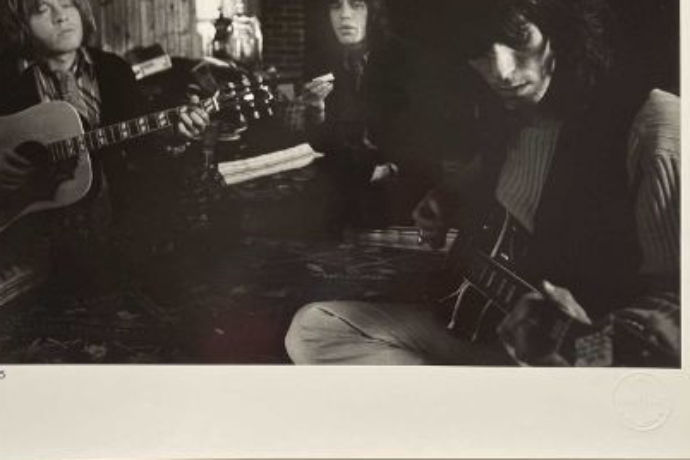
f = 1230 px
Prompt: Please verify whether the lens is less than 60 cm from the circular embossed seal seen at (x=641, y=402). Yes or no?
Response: no

